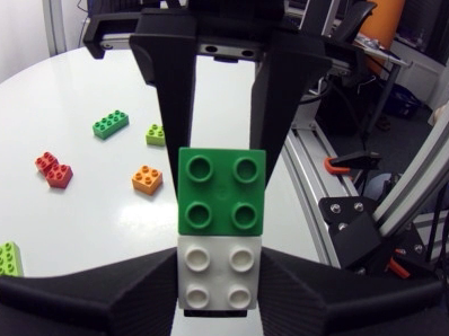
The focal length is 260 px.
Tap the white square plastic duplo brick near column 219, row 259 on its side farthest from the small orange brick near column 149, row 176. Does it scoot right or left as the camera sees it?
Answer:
Left
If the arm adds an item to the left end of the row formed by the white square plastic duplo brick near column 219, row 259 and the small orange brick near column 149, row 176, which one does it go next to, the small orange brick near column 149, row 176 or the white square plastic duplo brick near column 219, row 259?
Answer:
The small orange brick
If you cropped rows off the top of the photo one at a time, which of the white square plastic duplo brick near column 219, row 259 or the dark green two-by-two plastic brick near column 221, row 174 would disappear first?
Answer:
The dark green two-by-two plastic brick
